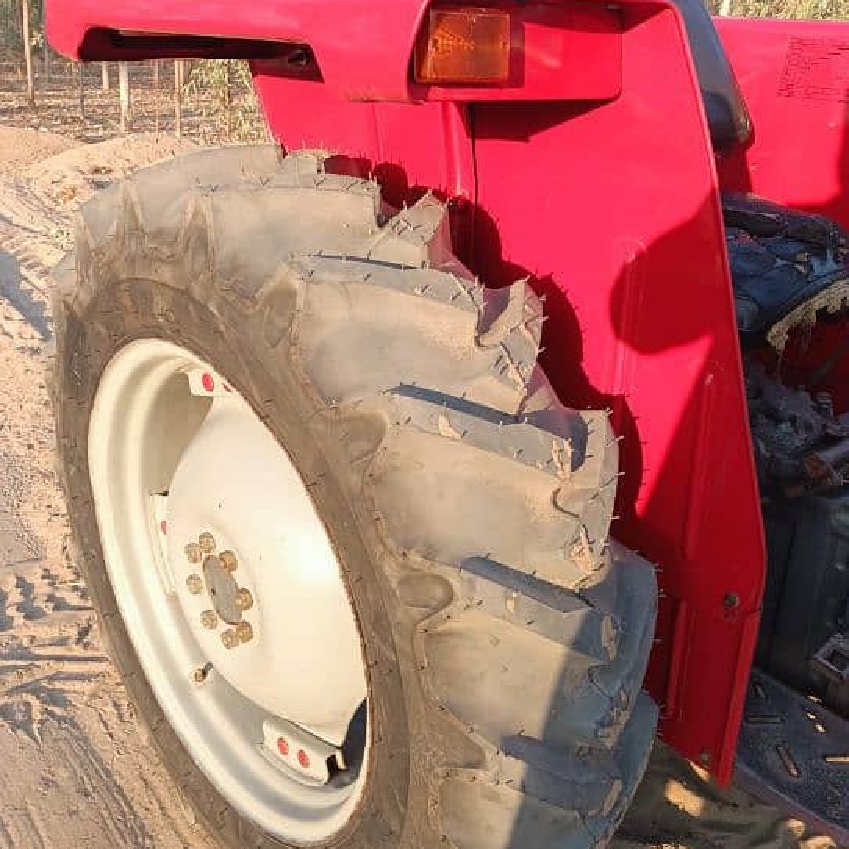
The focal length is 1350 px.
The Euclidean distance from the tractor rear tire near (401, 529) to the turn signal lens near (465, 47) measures 2 ft.
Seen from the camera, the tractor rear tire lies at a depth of 6 ft.
